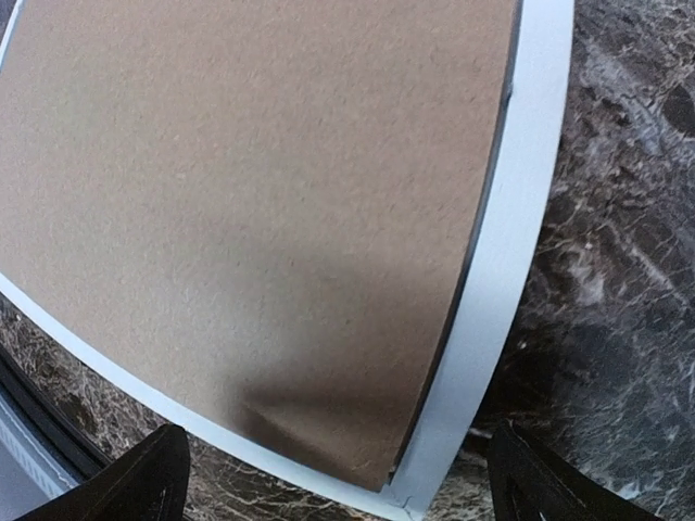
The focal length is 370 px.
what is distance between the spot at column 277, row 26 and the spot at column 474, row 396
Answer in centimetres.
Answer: Around 13.0 cm.
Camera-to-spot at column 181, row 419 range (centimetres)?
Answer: Around 12.6 cm.
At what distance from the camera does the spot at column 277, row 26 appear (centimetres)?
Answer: Around 10.7 cm.
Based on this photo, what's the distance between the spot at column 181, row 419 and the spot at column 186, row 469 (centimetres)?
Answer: Around 3.7 cm.
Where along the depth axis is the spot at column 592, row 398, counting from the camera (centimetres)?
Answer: Around 9.5 cm.
